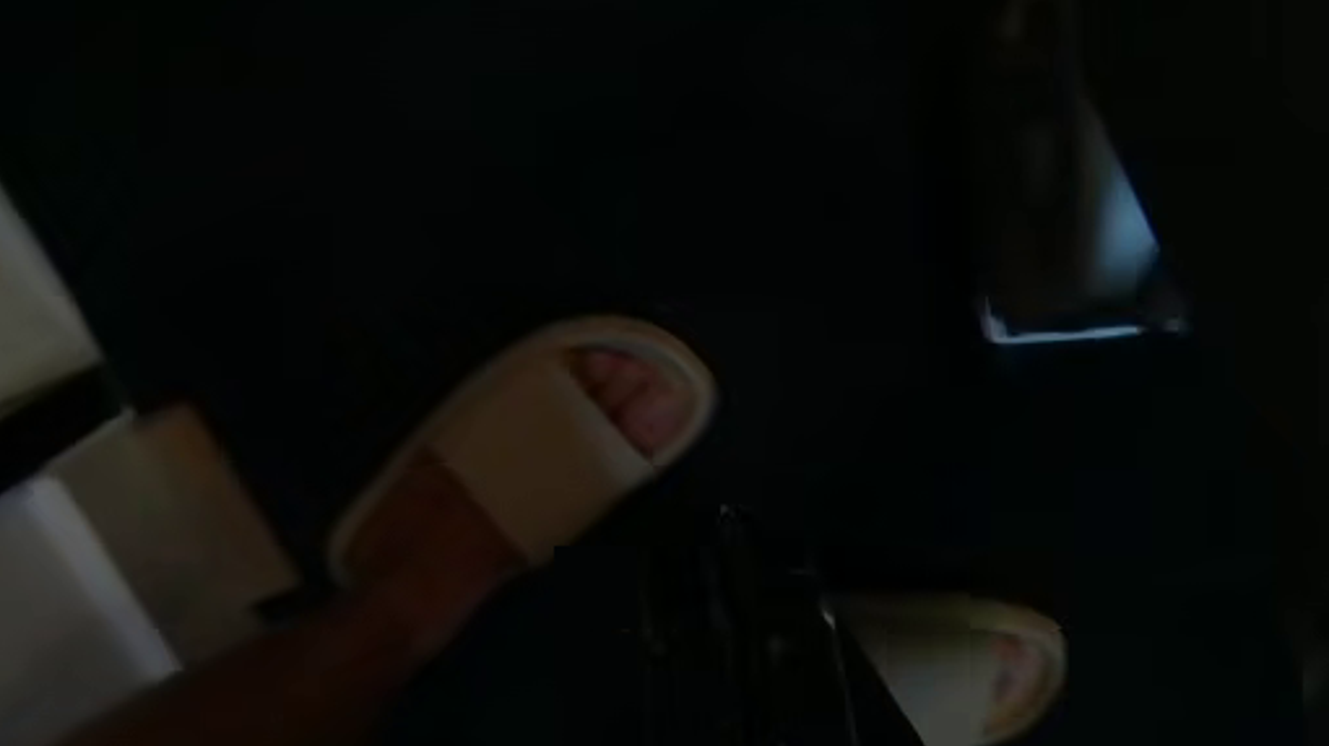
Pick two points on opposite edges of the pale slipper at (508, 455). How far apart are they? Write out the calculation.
Physical size ~ 10.6 cm
Edges: (459, 391), (573, 539)
Size in the image = sqrt((573 - 459)**2 + (539 - 391)**2) = 187 px
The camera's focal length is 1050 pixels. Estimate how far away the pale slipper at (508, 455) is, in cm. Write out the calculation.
Distance from the camera = focal length * physical size / size in the image = 1050 * 10.6 / 187 = 59.5 cm
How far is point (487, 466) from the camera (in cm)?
58.2
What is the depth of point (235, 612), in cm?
64.1
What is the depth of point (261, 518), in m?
0.657
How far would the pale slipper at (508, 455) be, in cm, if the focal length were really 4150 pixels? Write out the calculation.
Distance from the camera = focal length * physical size / size in the image = 4150 * 10.6 / 187 = 235.2 cm
